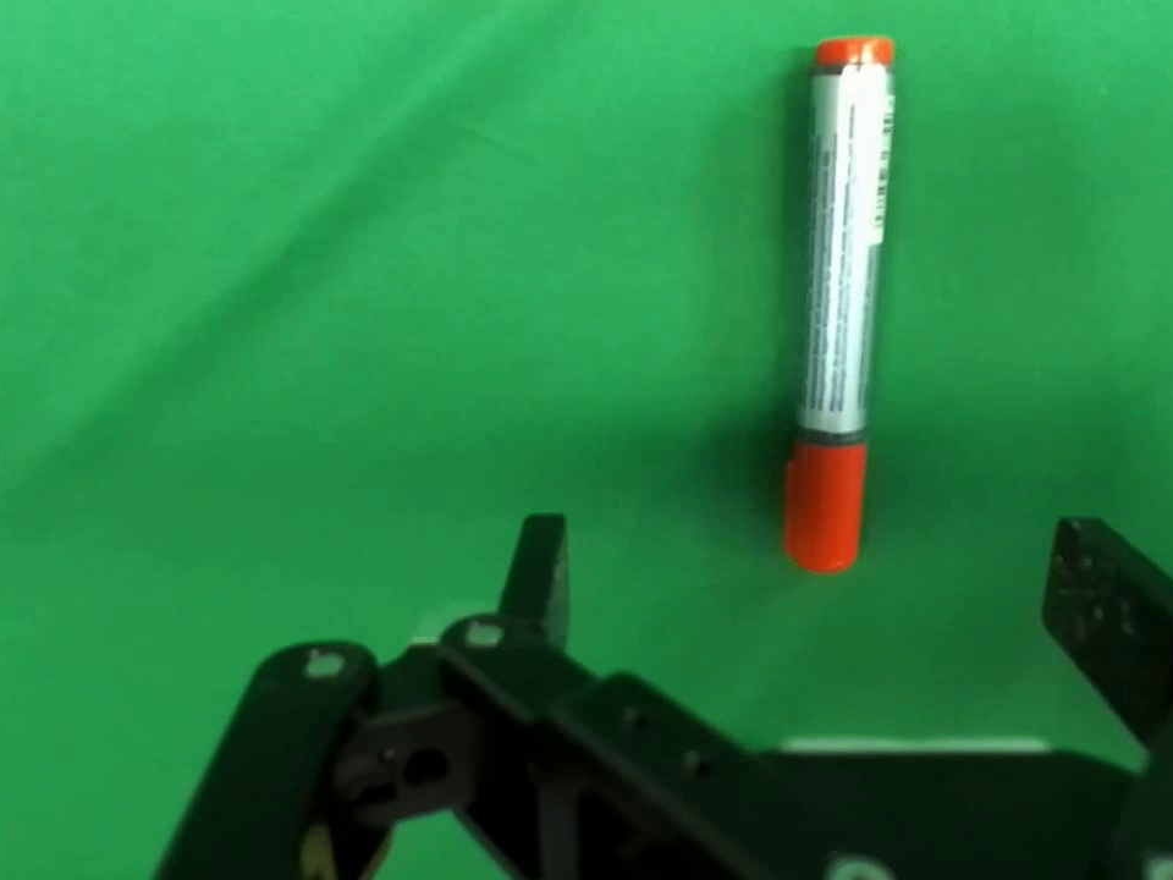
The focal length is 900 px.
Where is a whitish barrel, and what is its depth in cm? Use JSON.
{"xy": [847, 183], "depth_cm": 20.0}
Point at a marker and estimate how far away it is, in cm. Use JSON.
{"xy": [840, 256], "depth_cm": 20.5}
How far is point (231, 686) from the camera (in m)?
0.26
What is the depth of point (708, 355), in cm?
22.7
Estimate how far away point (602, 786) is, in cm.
8.8
